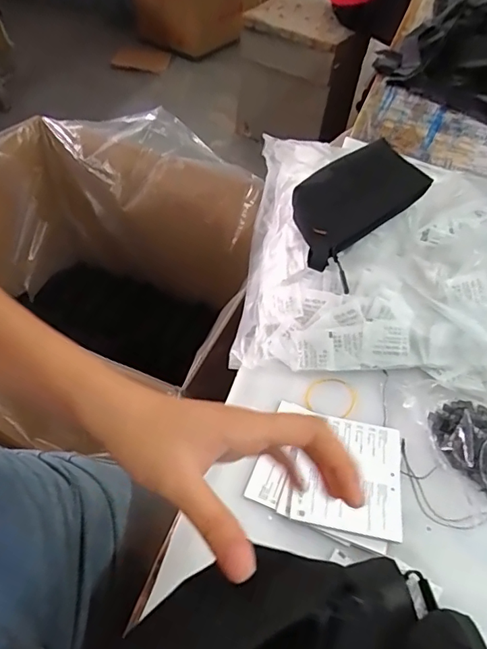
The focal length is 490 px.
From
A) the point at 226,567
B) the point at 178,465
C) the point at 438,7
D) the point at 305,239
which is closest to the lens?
the point at 226,567

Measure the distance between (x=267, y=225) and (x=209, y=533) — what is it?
436 millimetres

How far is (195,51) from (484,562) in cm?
276.9

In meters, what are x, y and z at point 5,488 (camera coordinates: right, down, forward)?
(-0.180, 0.124, 0.373)

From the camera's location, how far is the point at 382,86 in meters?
0.95

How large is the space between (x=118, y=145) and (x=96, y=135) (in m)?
0.06

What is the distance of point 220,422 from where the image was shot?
10.47 inches

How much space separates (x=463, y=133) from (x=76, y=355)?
2.709 ft

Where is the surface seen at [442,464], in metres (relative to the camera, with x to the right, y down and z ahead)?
(0.177, 0.124, 0.437)

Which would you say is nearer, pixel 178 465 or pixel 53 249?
pixel 178 465

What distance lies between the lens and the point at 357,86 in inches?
86.30

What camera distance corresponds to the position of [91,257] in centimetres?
127.2

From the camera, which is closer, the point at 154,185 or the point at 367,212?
the point at 367,212

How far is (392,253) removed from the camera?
1.726ft

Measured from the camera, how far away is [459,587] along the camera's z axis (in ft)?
1.25

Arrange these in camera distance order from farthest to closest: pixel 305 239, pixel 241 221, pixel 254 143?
1. pixel 254 143
2. pixel 241 221
3. pixel 305 239

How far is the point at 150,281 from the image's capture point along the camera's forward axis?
4.109 feet

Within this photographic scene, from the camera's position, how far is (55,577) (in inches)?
14.38

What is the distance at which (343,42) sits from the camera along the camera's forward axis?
1.96 metres

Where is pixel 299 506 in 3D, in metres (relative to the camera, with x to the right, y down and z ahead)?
(0.045, 0.147, 0.398)

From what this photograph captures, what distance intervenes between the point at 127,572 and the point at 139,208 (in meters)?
0.80

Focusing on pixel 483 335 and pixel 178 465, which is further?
pixel 483 335

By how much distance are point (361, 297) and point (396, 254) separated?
0.275ft
